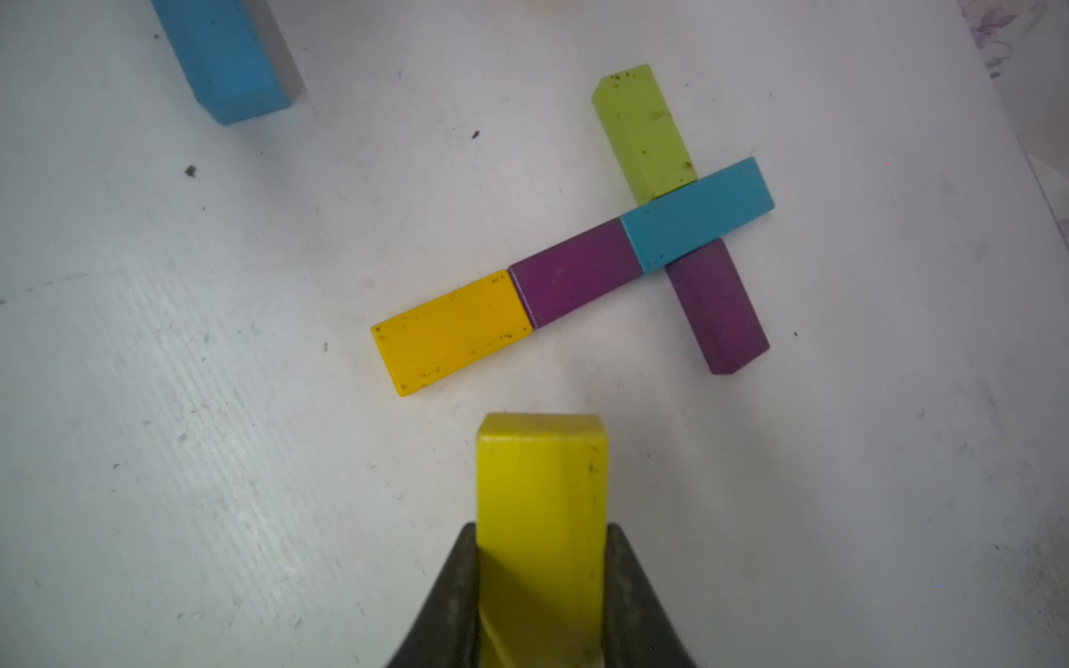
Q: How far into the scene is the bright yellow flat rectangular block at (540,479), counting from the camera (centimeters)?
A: It's roughly 8.1 centimeters from the lens.
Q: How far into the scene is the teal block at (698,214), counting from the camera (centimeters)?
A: It's roughly 19.5 centimeters from the lens.
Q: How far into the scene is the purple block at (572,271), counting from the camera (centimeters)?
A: It's roughly 17.4 centimeters from the lens.
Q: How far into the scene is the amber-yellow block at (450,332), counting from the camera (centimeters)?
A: It's roughly 15.6 centimeters from the lens.
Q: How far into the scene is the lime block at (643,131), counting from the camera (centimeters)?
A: It's roughly 19.2 centimeters from the lens.
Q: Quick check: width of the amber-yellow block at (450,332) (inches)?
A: About 1.1 inches, judging by the image.
